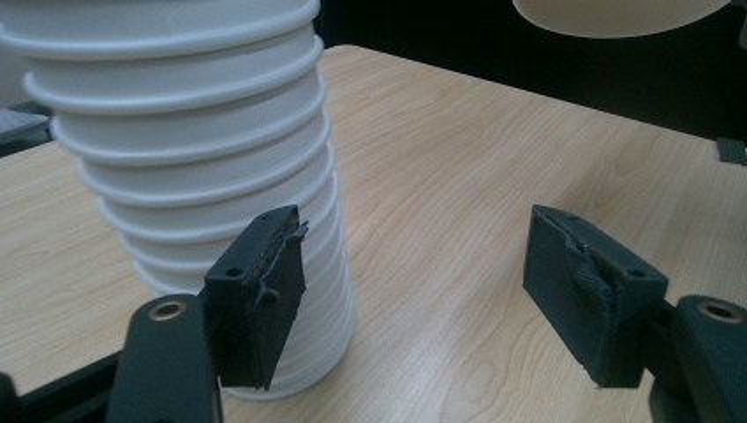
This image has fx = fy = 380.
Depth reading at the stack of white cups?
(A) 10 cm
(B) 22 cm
(A) 10 cm
